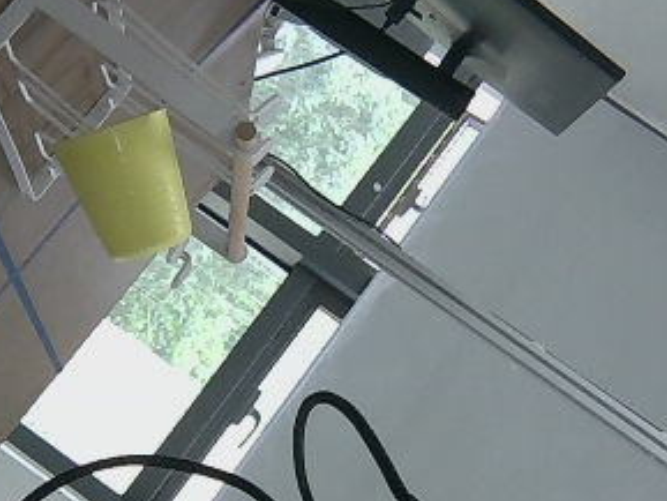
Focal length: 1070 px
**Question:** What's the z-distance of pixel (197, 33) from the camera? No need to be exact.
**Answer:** ~41 inches

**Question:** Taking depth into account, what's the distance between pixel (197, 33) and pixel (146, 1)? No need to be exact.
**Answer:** ~6 inches

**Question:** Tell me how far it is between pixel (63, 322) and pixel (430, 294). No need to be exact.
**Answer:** ~19 inches

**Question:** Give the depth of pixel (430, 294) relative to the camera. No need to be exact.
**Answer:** ~57 inches

